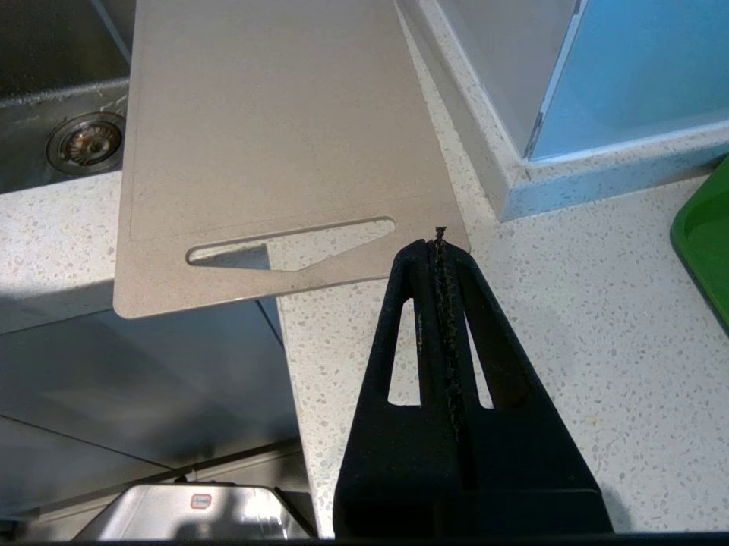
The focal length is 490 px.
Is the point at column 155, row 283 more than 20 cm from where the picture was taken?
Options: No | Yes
Yes
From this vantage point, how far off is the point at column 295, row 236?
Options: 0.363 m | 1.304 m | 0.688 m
0.363 m
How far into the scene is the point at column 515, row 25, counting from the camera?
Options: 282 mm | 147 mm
282 mm
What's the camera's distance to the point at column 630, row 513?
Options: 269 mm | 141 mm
269 mm
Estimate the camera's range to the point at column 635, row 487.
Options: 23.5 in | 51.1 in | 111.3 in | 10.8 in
10.8 in
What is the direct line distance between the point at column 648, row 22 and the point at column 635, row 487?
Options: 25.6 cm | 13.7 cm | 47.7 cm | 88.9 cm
25.6 cm
